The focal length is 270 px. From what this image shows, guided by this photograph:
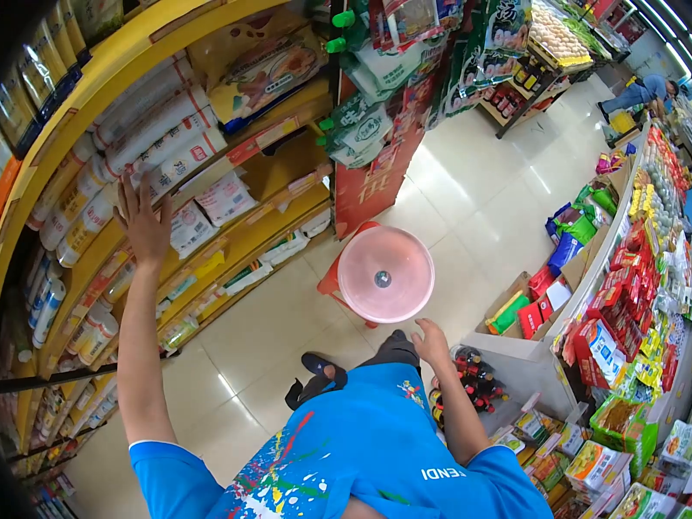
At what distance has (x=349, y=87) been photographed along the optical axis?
42.0cm

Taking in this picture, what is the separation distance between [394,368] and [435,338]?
0.575 feet

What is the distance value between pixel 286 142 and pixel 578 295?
3.701 ft

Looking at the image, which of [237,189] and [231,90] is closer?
[231,90]

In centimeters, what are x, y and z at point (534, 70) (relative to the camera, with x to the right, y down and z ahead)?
(120.0, -128.1, 108.7)

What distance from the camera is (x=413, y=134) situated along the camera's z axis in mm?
843

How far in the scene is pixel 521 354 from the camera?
841 millimetres

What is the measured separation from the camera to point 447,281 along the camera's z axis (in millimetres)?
1473

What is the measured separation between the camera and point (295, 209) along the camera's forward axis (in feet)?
3.163

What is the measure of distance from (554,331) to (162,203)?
3.545 feet

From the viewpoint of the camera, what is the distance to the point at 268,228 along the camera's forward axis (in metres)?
0.948

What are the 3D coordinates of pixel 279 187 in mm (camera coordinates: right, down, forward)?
(-187, -200, 709)

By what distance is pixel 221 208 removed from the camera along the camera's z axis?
0.609m

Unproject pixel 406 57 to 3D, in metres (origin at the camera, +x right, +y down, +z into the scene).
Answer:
(0.090, -0.333, 0.336)

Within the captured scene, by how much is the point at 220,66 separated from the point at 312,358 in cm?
132.1

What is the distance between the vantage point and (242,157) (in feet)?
1.499

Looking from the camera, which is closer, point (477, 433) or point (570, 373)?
point (477, 433)

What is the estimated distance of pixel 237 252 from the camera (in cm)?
94.2

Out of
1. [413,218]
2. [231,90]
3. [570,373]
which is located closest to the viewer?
[231,90]

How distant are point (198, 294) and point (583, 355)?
1405 mm

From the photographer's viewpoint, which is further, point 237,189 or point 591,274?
point 591,274

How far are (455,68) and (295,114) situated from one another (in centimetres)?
37.9

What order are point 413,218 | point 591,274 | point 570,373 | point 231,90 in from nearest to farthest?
1. point 231,90
2. point 570,373
3. point 591,274
4. point 413,218
